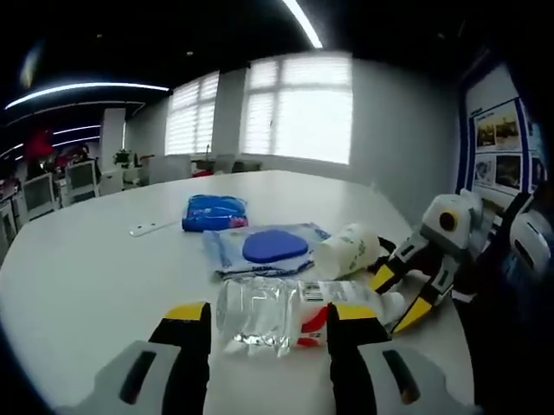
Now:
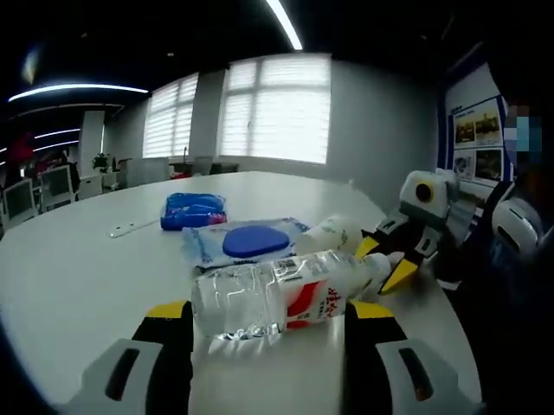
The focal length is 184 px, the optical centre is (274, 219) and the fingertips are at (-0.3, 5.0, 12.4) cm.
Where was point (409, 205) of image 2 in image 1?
[430, 230]
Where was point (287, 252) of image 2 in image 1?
[306, 258]
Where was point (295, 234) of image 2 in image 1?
[314, 242]
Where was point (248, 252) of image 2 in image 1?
[268, 257]
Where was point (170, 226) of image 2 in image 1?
[191, 228]
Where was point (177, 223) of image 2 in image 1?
[199, 225]
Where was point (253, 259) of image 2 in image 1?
[271, 265]
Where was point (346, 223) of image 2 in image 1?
[365, 232]
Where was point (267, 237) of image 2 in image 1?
[286, 243]
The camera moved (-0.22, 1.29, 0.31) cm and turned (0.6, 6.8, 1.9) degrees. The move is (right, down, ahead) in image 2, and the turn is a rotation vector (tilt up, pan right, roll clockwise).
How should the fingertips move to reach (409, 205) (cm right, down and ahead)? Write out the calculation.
In image 1: (430, 230)
Lens distortion: too large to triangulate
Estimated depth ≈ 19.7 cm
Right of the camera ≈ 18.1 cm
Down from the camera ≈ -1.9 cm
Offset = (right, down, depth) − fingertips = (18.1, -1.9, 19.7) − (-0.3, 5.0, 12.4) = (18.4, -6.9, 7.3) cm
Is that point where the fingertips would close? no
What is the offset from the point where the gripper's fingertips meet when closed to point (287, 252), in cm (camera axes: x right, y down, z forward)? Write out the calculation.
In image 1: (306, 258)
Lens distortion: small
Without the rotation = (306, 258) rotated by (-0.6, -6.8, -1.9) degrees = (285, 259)
Disparity in y = 259 − 252 = 7 px, too small to triangulate
Estimated depth ≈ 26.4 cm
Right of the camera = (x − centre x) × depth / focal length = (287 − 274) × 26.4 / 184 = 1.9 cm
Down from the camera = (y − centre y) × depth / focal length = (252 − 219) × 26.4 / 184 = 4.7 cm
Offset = (right, down, depth) − fingertips = (1.9, 4.7, 26.4) − (-0.3, 5.0, 12.4) = (2.2, -0.3, 14.0) cm
Is that point where the fingertips would close? no
